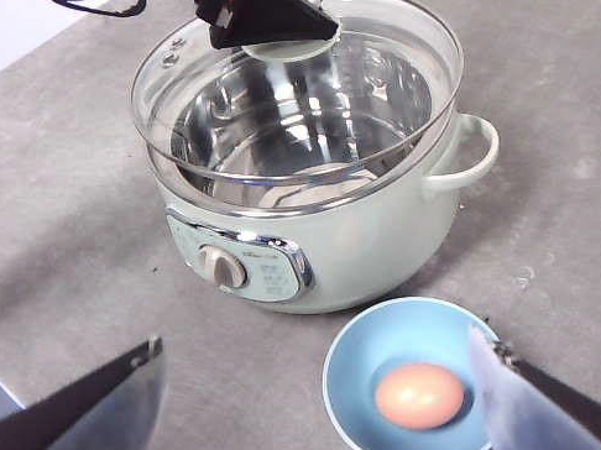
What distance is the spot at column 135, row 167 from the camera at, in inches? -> 24.8
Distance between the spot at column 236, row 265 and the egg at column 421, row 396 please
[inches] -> 6.0
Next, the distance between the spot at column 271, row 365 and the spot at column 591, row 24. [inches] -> 21.0
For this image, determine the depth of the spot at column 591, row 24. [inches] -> 25.2
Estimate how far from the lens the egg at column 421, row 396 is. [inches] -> 14.1
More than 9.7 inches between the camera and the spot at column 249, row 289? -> yes
